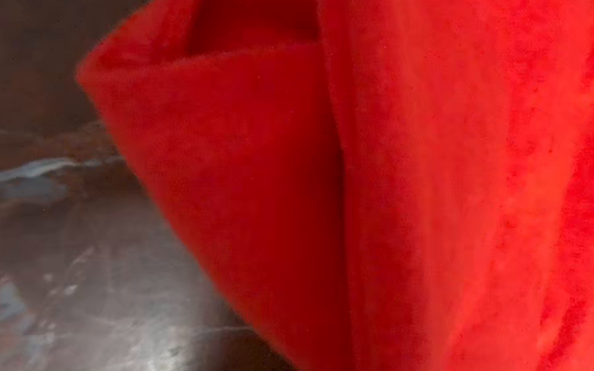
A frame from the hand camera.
Where along the depth axis is the point at (82, 93), counting from the camera in millimetres?
~116 mm
Looking at this photo, what's the depth of the point at (175, 344) in millimetres?
~141 mm
The point at (152, 310) vs the point at (34, 125), which is nearer the lens?
the point at (34, 125)
What is the depth value of the point at (5, 176) in millimetres?
~117 mm
Depth-wise, which is further back, the point at (89, 280) or the point at (393, 355)?
the point at (89, 280)
